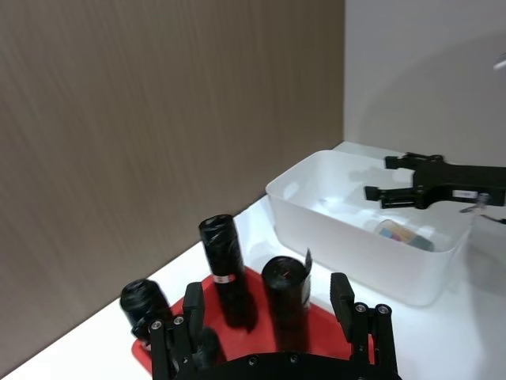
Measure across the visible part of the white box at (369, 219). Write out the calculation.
Real size ≈ 29.8 cm
Opposite edges: (277, 178), (454, 257)
Size in the image = √((454 − 277)² + (257 − 178)²) = 194 px
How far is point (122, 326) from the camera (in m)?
0.48
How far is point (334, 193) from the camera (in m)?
0.67
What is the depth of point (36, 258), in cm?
41.9
